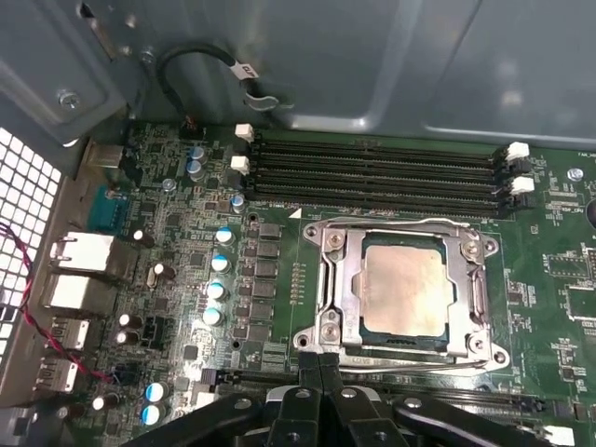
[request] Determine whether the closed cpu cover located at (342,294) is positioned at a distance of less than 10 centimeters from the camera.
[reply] No.
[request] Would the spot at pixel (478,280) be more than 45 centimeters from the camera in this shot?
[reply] No.
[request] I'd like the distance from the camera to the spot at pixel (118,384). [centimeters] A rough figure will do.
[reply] 16 centimeters.
